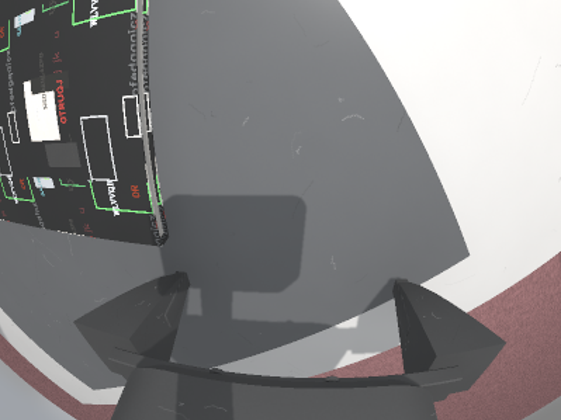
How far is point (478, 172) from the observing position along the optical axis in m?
0.11

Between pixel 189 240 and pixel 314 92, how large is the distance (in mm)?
85

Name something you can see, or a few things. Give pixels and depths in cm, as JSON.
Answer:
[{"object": "book", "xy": [59, 99], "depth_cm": 9.3}]

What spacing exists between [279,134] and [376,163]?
39mm

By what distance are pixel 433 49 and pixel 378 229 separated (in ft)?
0.25

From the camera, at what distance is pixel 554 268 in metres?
0.91

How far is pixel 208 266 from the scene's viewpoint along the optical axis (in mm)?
138

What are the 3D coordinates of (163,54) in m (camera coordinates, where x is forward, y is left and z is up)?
(0.093, 0.045, 0.057)

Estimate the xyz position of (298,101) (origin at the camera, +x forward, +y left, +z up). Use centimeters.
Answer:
(9.9, -0.6, 3.8)

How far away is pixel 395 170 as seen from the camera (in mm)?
108

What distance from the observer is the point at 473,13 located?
0.08 meters

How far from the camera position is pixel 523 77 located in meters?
0.08

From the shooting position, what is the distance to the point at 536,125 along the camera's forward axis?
0.09 meters

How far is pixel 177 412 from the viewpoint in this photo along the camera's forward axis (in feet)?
0.21

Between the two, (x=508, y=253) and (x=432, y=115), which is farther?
(x=508, y=253)

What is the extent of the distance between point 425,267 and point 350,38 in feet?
0.36
